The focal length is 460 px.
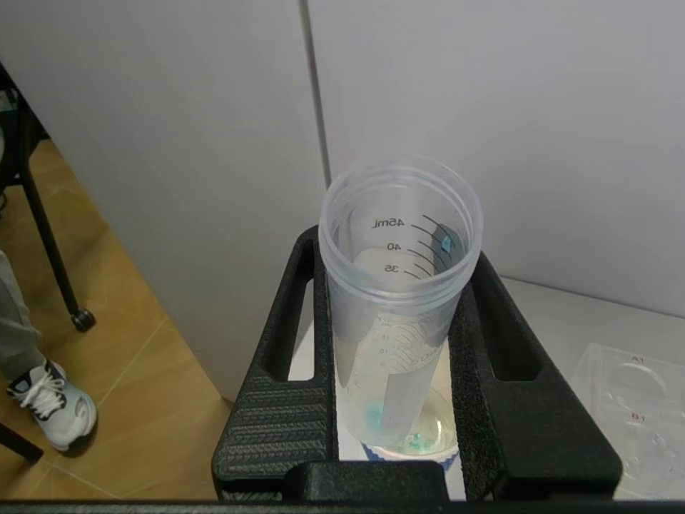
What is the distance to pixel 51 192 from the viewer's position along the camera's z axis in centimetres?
183.3

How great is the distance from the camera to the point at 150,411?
117.7cm

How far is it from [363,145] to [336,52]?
0.247 feet

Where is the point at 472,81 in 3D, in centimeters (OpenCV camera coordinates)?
(8.3, -11.2, 29.0)

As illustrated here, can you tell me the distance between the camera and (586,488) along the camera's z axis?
0.210ft

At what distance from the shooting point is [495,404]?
74 mm

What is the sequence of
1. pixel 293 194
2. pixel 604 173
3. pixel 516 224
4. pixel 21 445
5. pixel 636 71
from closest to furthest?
pixel 636 71
pixel 604 173
pixel 516 224
pixel 293 194
pixel 21 445

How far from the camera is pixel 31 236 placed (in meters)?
1.672

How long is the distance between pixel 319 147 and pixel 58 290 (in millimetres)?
1434

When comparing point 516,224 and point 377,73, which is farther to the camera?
point 516,224

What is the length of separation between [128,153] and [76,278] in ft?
3.815

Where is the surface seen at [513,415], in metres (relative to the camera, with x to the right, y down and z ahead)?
(0.027, 0.025, 0.072)

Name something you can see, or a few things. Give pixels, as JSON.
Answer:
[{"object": "clear test tube", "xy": [400, 236]}]

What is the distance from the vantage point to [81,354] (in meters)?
1.315

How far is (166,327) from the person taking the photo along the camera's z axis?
4.412ft

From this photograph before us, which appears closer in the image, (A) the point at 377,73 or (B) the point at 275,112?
(A) the point at 377,73

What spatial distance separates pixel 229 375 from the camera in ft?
3.357

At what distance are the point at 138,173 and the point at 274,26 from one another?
32.2 centimetres
